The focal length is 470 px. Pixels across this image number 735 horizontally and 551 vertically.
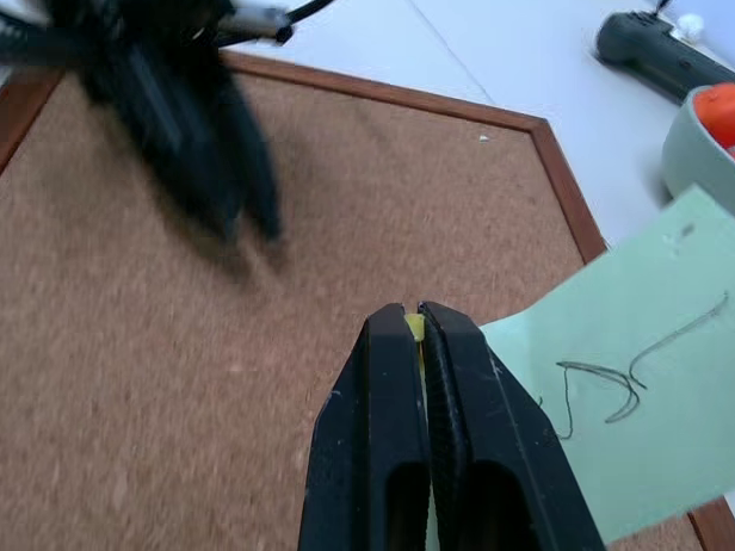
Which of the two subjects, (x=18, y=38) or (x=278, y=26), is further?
(x=278, y=26)

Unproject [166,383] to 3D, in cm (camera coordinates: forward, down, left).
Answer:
(14.9, 3.5, 6.4)

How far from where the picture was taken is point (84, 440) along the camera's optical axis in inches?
5.24

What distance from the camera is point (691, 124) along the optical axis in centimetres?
29.8

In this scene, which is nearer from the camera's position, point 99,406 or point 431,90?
point 99,406

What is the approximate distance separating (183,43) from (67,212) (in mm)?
77

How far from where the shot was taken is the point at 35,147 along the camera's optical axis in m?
0.191

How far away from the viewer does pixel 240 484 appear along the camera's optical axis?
0.138m

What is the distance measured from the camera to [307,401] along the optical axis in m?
0.158

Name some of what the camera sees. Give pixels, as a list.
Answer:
- small yellow pushpin (413, 327)

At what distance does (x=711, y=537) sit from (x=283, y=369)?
166 millimetres

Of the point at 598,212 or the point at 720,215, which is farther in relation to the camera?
the point at 598,212

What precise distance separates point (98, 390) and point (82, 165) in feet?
0.333

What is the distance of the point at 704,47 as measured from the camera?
59.3 cm

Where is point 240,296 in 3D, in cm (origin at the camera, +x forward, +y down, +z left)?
(17.5, 0.8, 4.7)

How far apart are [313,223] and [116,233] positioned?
3.07 inches

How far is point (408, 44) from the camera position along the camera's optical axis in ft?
1.198

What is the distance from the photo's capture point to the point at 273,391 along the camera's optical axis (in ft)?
0.516
